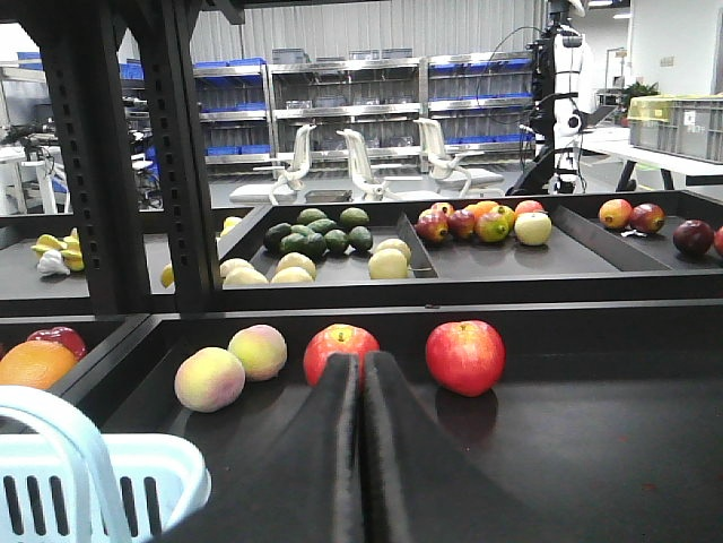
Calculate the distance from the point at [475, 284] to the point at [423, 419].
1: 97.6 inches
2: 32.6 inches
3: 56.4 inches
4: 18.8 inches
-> 2
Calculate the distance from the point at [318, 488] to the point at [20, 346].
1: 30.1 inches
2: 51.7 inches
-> 1
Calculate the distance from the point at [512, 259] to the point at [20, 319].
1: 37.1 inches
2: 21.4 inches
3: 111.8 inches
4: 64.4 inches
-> 1
